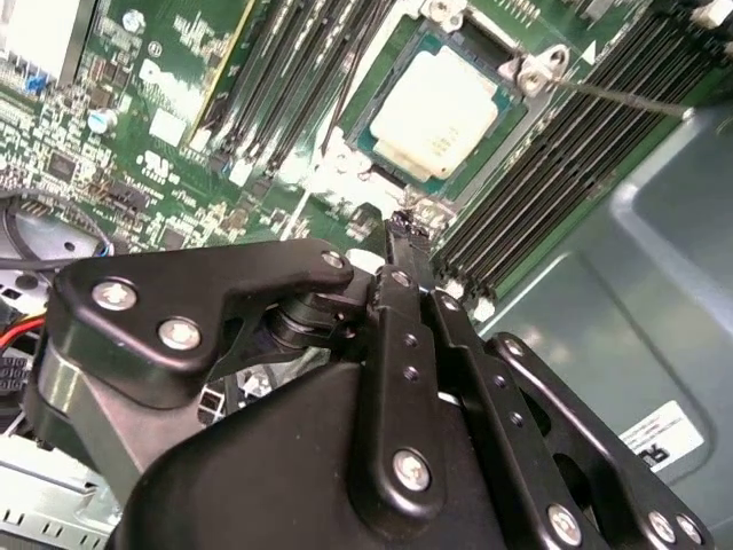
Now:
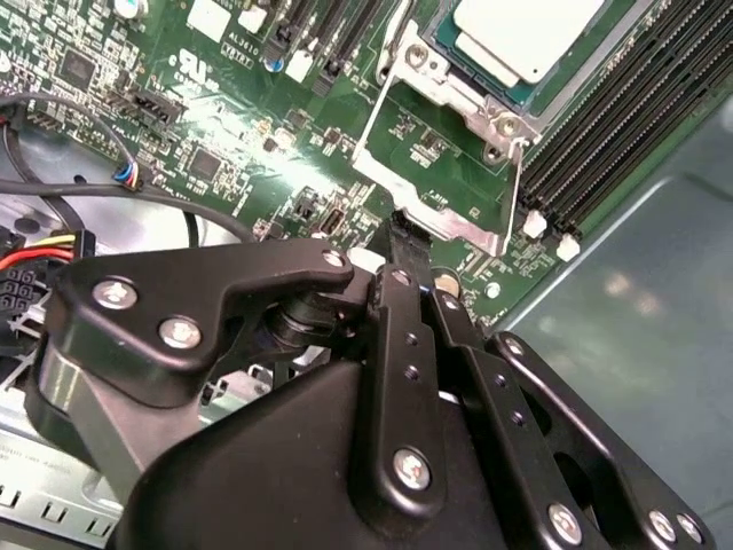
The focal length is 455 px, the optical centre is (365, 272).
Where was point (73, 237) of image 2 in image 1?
hidden
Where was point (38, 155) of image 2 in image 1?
[34, 226]
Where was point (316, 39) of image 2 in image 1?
[258, 145]
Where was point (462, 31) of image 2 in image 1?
[378, 139]
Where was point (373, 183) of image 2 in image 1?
hidden
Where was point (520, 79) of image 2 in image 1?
[432, 175]
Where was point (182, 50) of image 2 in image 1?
[147, 152]
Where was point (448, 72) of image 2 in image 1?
[371, 169]
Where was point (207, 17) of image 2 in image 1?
[166, 127]
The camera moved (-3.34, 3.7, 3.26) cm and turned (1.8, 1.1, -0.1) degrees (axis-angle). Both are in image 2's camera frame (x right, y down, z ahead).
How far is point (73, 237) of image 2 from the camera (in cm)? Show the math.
Same point in image 1: hidden, so can't triangulate
Depth: about 18.0 cm
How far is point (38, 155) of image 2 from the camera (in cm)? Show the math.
Same point in image 1: (34, 226)
Lens distortion: small
Corrected for the turn = (34, 226) rotated by (-1.8, -1.1, 0.1) degrees = (21, 239)
Parallax in y = 239 - 155 = 84 px
Pixels from centre = 239 - 272 = -33 px
Depth = (focal length * move down - pixels from centre * move ahead) / parallax = (455 * 3.7 - (-33) * 3.26) / 84 = (1683.5 - (-107.58)) / 84 = 1791.08 / 84 = 21.3 cm
